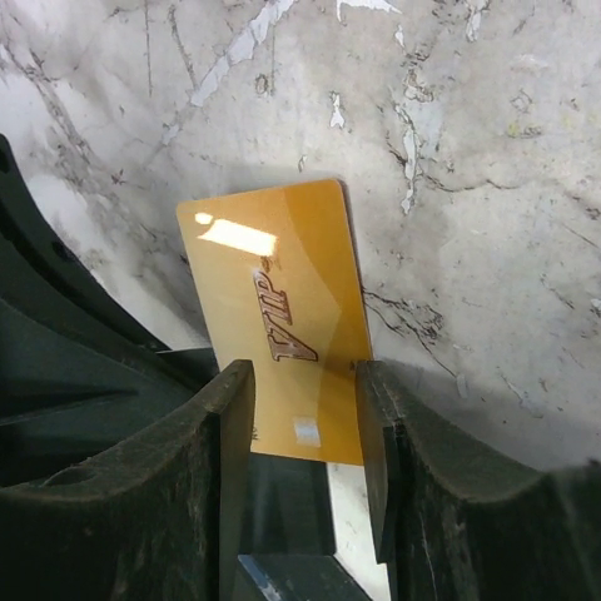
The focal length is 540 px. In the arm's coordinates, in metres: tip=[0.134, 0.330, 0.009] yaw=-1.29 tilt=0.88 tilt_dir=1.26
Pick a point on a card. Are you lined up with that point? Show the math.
Card: at (282, 314)
Spot straight below the gripper: (336, 356)
Offset right in the picture ≈ -0.018 m
Offset up in the picture ≈ 0.008 m
Picture right, in the arm's axes = (cos(yaw), sin(yaw)) = (cos(-1.29), sin(-1.29)) = (0.277, -0.961)
Picture up, in the arm's axes = (-sin(yaw), cos(yaw)) = (0.961, 0.277)
Move = offset right × picture right + offset up × picture up = -0.018 × (0.277, -0.961) + 0.008 × (0.961, 0.277) = (0.003, 0.020) m
Target = tip + move = (0.134, 0.330) + (0.003, 0.020) = (0.137, 0.350) m
Distance to move = √(0.003² + 0.020²) = 0.02022 m
Lined up (within 0.02 m)? 0.02022 ≥ 0.02, so no
